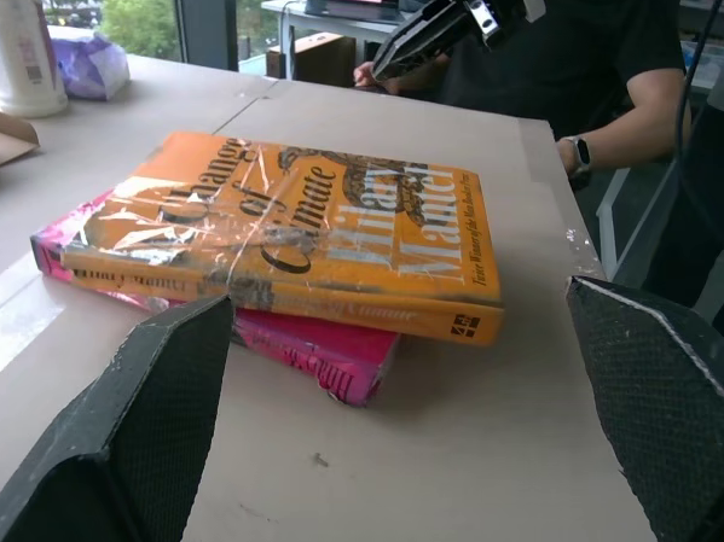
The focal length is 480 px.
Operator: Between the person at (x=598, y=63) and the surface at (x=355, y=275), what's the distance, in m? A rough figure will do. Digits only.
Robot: 0.81
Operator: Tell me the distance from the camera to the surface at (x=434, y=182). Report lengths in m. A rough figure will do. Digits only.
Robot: 0.31
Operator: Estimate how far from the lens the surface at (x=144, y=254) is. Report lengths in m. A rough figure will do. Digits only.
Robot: 0.24
